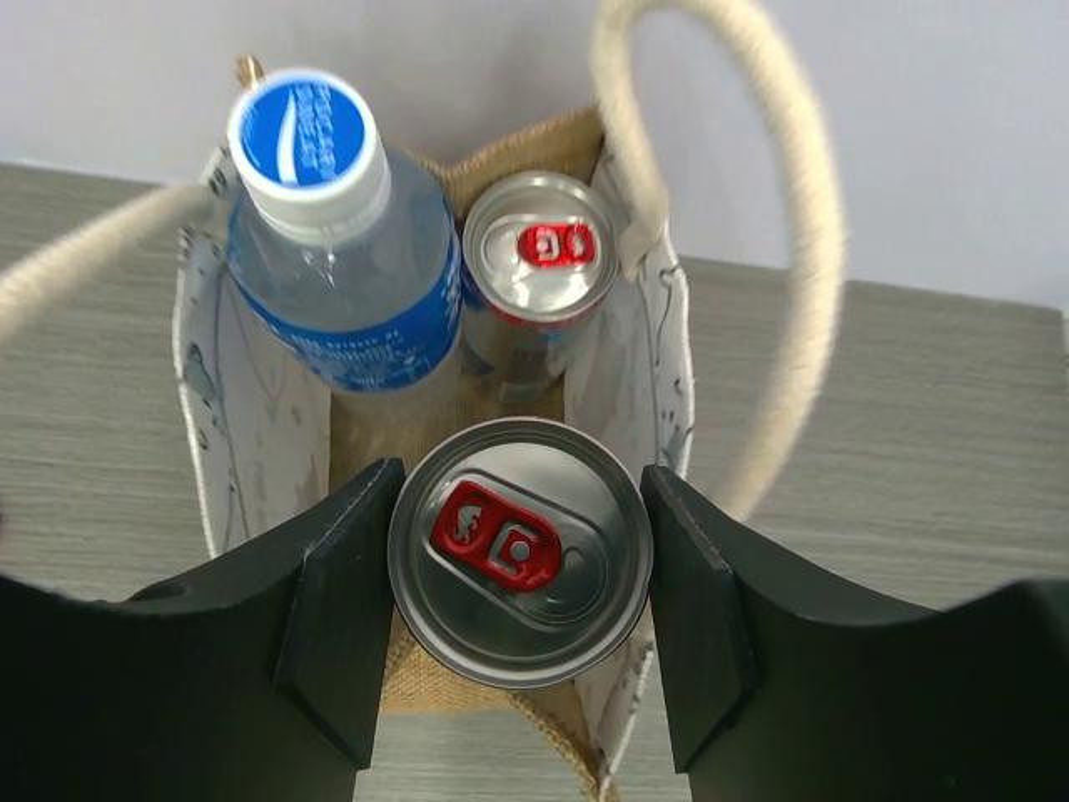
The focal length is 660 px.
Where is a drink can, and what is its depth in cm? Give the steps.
Position in the image: (521, 547)
Endpoints: (481, 424), (558, 682)
Size in pixels = √((558 - 481)² + (682 - 424)²) = 269 px
Physical size ≈ 5.0 cm
Depth = focal length · physical size / size in pixels = 660 · 5.0 / 269 = 12.3 cm
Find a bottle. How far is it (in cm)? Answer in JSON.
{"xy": [343, 258], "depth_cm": 15.2}
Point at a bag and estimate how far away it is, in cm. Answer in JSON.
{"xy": [254, 408], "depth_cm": 21.6}
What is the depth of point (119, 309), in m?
0.323
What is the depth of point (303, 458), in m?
0.265
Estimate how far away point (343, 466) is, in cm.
31.9
